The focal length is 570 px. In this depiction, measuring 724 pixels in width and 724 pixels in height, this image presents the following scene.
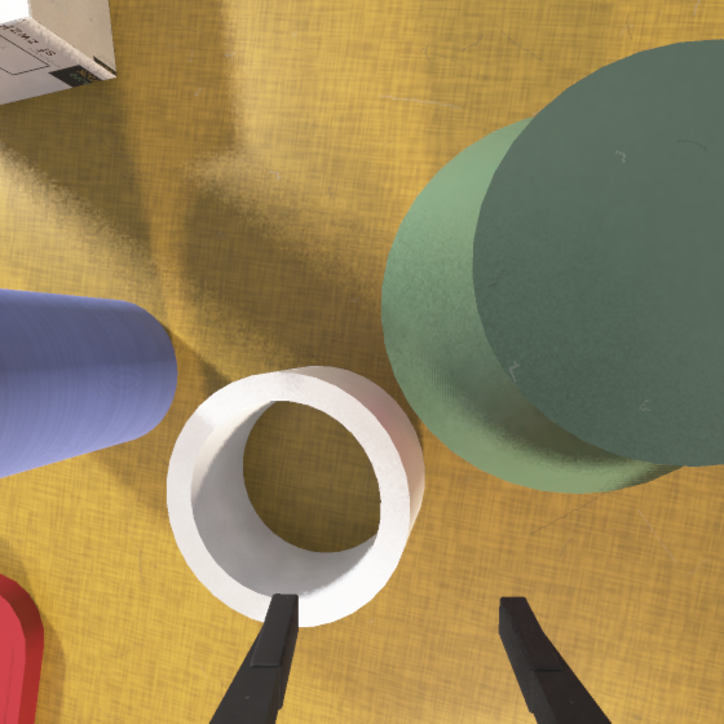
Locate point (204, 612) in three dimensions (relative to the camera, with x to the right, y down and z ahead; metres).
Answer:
(-0.077, 0.122, 0.277)

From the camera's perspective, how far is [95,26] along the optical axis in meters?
0.261

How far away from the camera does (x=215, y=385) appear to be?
271mm

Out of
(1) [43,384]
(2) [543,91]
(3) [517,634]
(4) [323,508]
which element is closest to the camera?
(3) [517,634]

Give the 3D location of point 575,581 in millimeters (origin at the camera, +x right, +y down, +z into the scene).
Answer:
(90, 92, 238)

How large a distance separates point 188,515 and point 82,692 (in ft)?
0.502

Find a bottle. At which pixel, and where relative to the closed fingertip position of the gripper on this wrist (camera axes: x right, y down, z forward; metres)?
[574, 283], offset (0.004, -0.085, -0.136)

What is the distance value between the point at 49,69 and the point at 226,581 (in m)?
0.241

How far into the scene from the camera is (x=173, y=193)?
271 millimetres

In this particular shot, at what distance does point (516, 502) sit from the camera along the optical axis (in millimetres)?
242

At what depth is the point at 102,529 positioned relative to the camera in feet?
0.944

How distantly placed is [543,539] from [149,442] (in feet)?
0.621

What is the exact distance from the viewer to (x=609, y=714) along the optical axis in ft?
0.780

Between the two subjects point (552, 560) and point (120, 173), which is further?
point (120, 173)

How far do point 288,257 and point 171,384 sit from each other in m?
0.082

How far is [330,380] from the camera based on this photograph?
21.4 cm

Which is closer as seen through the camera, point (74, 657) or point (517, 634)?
point (517, 634)

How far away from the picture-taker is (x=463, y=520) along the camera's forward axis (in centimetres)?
24.8
